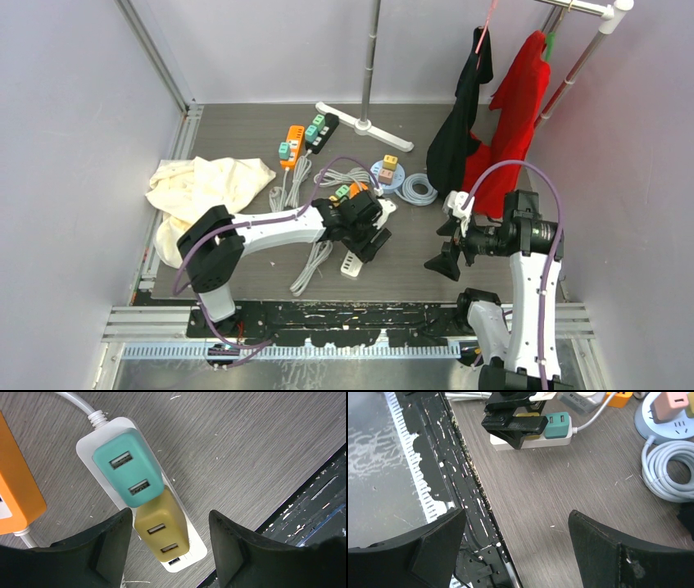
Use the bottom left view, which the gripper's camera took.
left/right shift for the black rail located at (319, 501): 187 millimeters right
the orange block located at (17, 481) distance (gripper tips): 128 millimeters
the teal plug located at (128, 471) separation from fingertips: 66 millimeters
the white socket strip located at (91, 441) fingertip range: 81 millimeters
